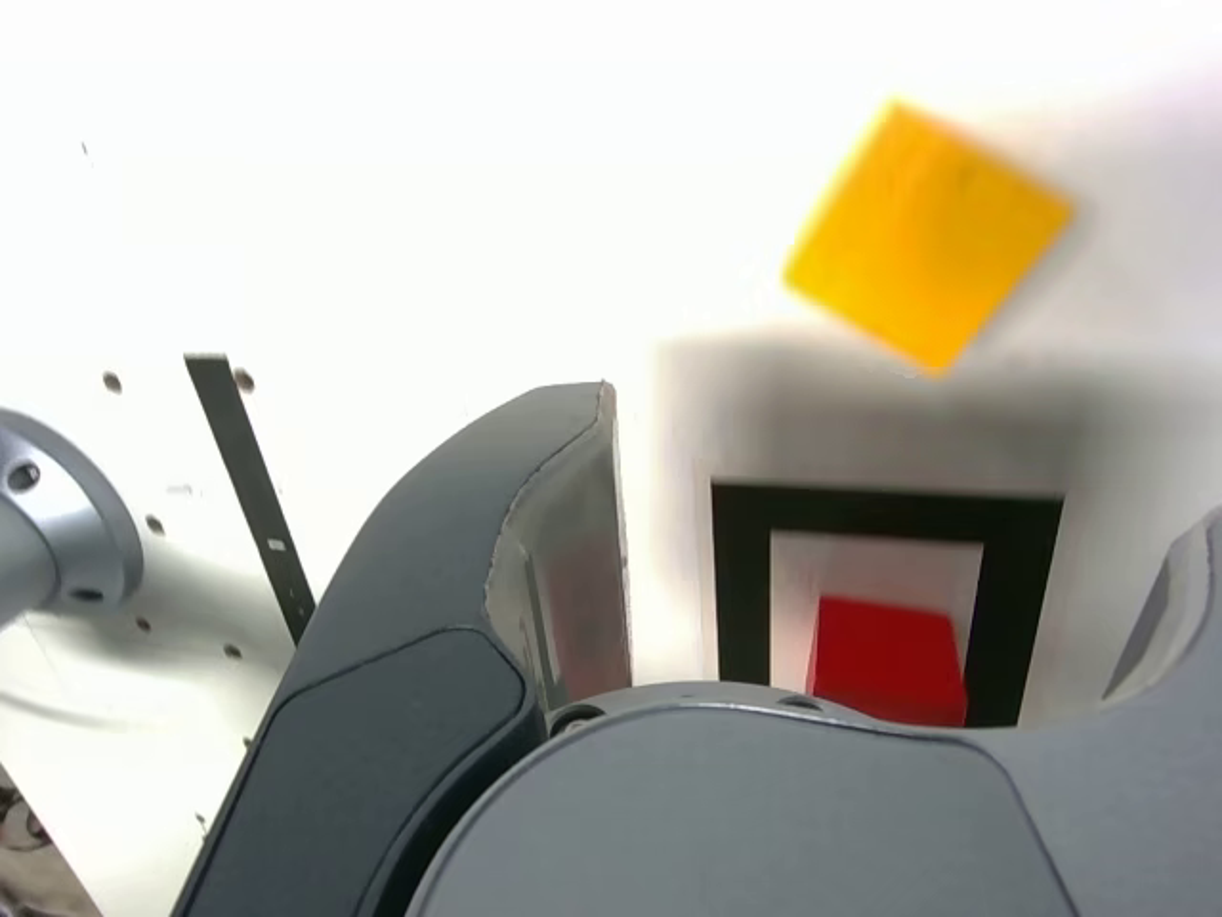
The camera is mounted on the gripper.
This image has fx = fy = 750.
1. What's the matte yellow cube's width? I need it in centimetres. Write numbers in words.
four centimetres
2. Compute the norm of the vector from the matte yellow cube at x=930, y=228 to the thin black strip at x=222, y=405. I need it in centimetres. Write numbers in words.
twenty-five centimetres
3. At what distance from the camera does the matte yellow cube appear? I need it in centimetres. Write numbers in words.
fourteen centimetres
